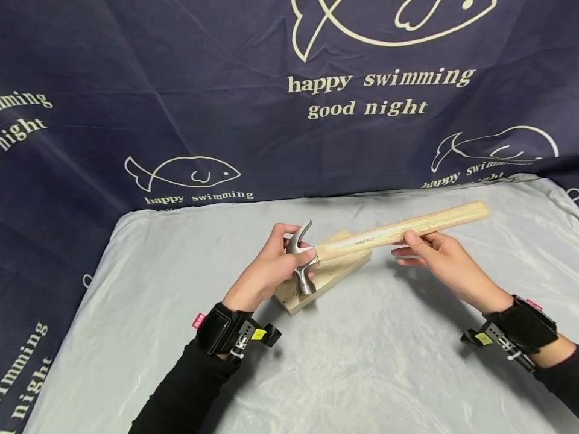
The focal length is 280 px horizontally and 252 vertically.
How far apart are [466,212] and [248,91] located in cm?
39.6

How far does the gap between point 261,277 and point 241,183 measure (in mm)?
312

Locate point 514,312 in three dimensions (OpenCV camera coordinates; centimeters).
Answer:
(27.4, 13.0, 32.9)

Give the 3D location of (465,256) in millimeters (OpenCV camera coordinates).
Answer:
(255, 64, 395)

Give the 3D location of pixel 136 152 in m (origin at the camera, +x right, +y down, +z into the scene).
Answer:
(-0.291, -0.137, 0.551)

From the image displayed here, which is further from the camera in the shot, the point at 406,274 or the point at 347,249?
the point at 406,274

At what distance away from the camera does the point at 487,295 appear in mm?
351

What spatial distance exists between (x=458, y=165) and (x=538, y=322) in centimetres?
40.0

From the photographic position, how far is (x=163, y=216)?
70.8 centimetres

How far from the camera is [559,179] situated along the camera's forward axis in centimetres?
58.6

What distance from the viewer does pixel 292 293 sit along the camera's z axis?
497 millimetres

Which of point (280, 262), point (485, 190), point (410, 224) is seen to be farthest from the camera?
point (485, 190)

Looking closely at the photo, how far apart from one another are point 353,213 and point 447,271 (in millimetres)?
299

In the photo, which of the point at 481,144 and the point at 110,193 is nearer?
the point at 481,144

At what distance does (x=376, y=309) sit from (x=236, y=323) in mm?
270

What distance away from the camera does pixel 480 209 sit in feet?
1.412

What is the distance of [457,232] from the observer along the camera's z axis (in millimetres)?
598

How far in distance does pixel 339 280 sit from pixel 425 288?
0.524 feet

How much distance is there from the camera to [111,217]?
0.682 meters

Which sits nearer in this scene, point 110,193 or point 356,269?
point 356,269

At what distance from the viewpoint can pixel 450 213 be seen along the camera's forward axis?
0.436 m

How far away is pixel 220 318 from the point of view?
0.343 m

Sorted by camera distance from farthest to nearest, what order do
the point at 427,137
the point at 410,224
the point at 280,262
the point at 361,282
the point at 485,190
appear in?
the point at 485,190 > the point at 361,282 > the point at 427,137 > the point at 410,224 > the point at 280,262
